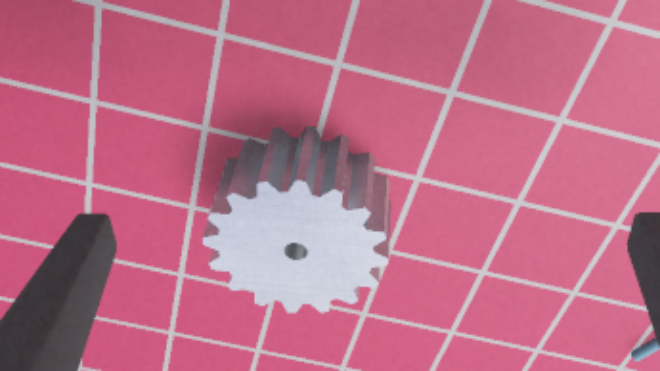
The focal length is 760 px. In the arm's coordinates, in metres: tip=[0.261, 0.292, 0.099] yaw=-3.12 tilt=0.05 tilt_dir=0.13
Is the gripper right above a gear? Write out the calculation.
Gear: at (301, 220)
Spot straight below the gripper: (380, 108)
Offset right in the picture ~ -0.017 m
Offset up in the picture ~ -0.018 m
Picture right, in the arm's axes = (cos(yaw), sin(yaw)) = (cos(-3.12), sin(-3.12)) = (-1.000, -0.022)
Picture up, in the arm's axes = (-sin(yaw), cos(yaw)) = (0.022, -1.000)
Move = offset right * picture right + offset up * picture up = -0.017 * (-1.000, -0.022) + (-0.018) * (0.022, -1.000) = (0.017, 0.018) m
Goal = tip + move = (0.261, 0.292) + (0.017, 0.018) = (0.278, 0.310) m
Distance to move = sqrt(0.017**2 + 0.018**2) = 0.025 m
Lined up (within 0.02 m)? 0.025 >= 0.02, so no
